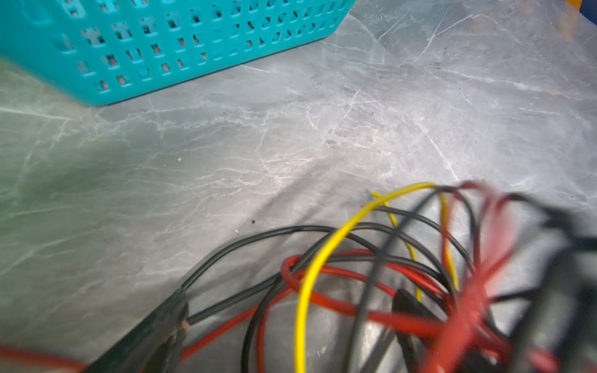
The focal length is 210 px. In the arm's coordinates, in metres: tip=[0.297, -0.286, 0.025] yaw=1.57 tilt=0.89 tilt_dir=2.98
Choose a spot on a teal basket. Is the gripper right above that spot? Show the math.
Teal basket: pixel (110, 51)
Going straight down, the gripper lands at: (288, 299)
Gap right in the image ≈ -0.088 m
Gap up in the image ≈ 0.096 m
Image right, in the arm's axes = (cos(yaw), sin(yaw)) = (cos(1.57), sin(1.57)) = (0.001, 1.000)
Image up, in the arm's axes = (-sin(yaw), cos(yaw)) = (-1.000, 0.001)
Move = gap right × image right + gap up × image up = -0.088 × (0.001, 1.000) + 0.096 × (-1.000, 0.001) = (-0.096, -0.088) m
Target = tip + move = (0.297, -0.286) + (-0.096, -0.088) = (0.201, -0.374) m
Length of the move = √((-0.096)² + (-0.088)²) = 0.130 m
Lined up (within 0.02 m)? 0.130 ≥ 0.02, so no
